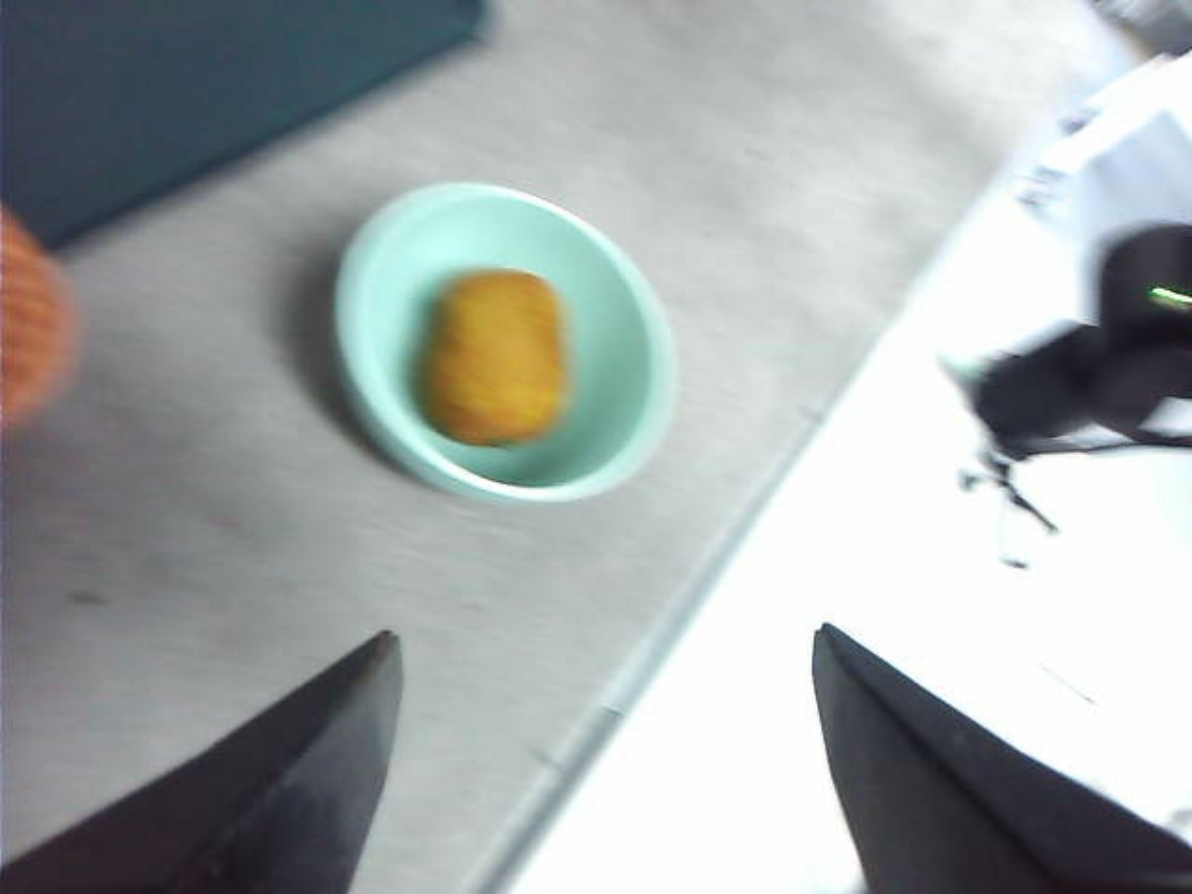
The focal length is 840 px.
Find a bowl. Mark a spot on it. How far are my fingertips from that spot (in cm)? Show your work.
Where the fingertips would meet: at (616, 651), depth ~ 12.3 cm
Bowl: at (615, 373), depth ~ 33.6 cm
Ahead = object depth - fingertip depth = 33.6 - 12.3 = 21.3 cm
Right of the fingertips ~ 0.1 cm
Down from the fingertips ~ -5.9 cm
Total distance = sqrt(ahead**2 + right**2 + down**2) = sqrt(21.3**2 + 0.1**2 + (-5.9)**2) = 22.1 cm
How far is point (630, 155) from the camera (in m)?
0.44
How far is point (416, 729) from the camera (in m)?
0.29
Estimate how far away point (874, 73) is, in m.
0.58
